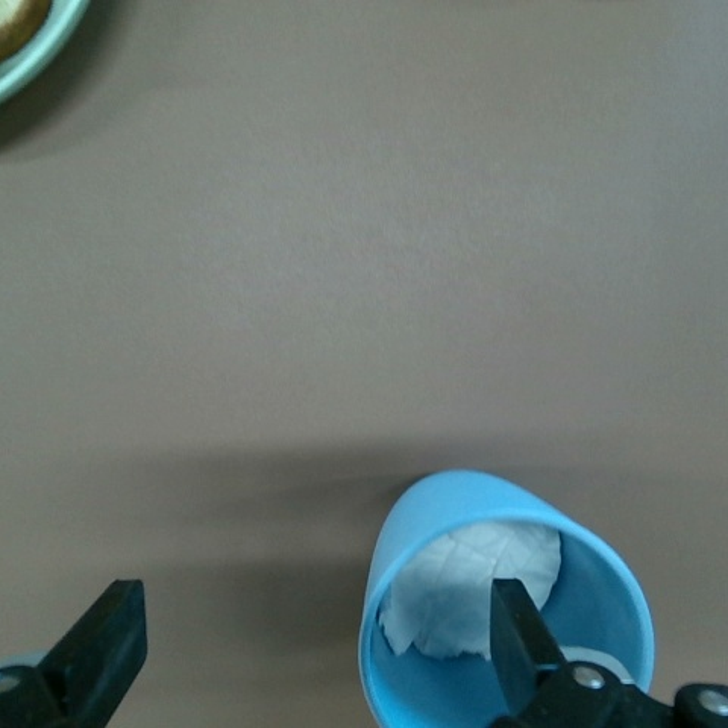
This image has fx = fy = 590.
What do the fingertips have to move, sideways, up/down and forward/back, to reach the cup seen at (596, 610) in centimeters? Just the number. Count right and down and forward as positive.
[8.7, 1.7, 2.2]
